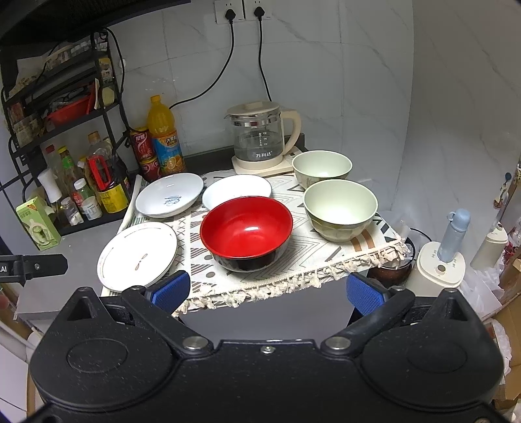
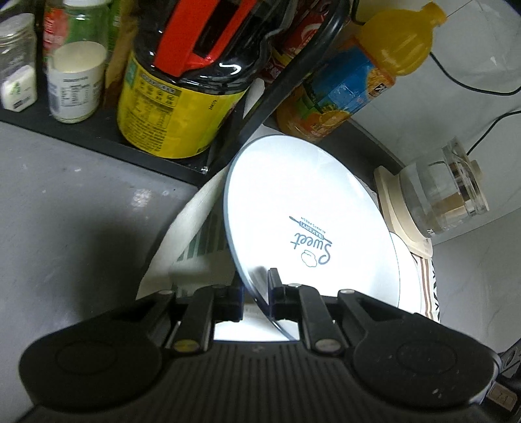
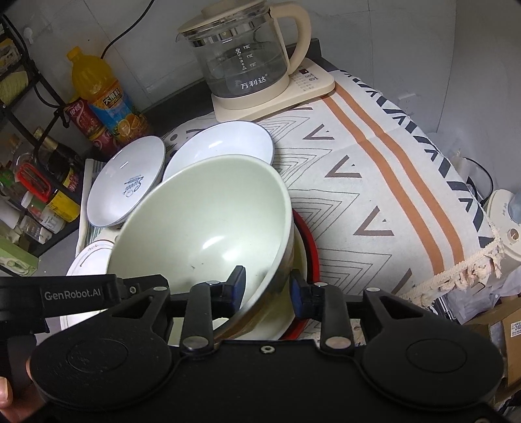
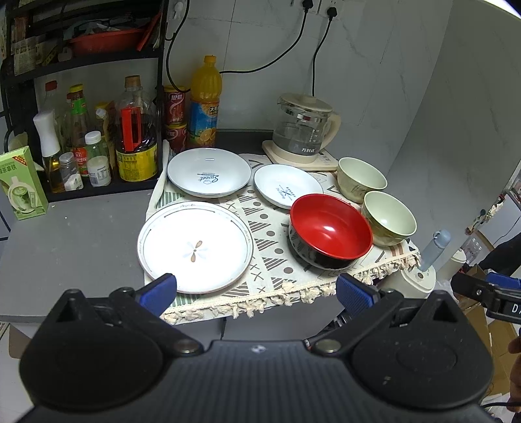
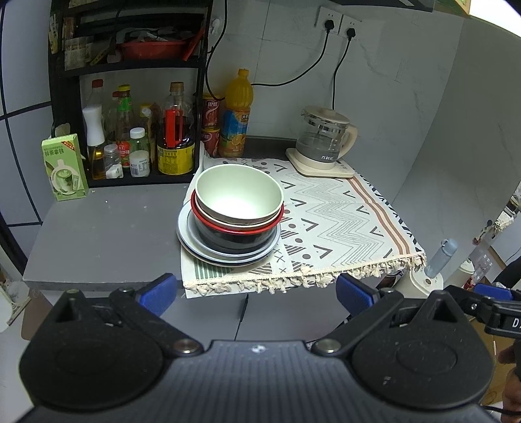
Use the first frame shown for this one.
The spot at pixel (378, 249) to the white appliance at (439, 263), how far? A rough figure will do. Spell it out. forty-four centimetres
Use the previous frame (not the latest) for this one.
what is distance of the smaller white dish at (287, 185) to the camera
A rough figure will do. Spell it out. sixty-one centimetres
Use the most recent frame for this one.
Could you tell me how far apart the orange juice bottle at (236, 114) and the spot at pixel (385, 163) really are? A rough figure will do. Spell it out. eighty-one centimetres
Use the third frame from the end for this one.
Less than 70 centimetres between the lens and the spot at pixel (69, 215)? yes
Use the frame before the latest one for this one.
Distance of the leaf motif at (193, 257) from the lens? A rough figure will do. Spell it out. forty centimetres
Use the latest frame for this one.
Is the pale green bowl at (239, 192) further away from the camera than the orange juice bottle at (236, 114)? no
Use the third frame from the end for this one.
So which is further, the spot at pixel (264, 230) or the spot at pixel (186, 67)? the spot at pixel (186, 67)
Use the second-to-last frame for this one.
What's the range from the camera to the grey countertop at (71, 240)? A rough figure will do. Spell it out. thirty-eight centimetres
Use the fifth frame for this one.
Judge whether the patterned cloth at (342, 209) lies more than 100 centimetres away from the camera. no
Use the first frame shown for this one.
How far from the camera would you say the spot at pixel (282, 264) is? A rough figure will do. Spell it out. forty-five centimetres
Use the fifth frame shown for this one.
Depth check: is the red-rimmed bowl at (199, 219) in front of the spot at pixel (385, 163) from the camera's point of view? yes
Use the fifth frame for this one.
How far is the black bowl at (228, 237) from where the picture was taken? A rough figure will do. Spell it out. thirty-nine centimetres
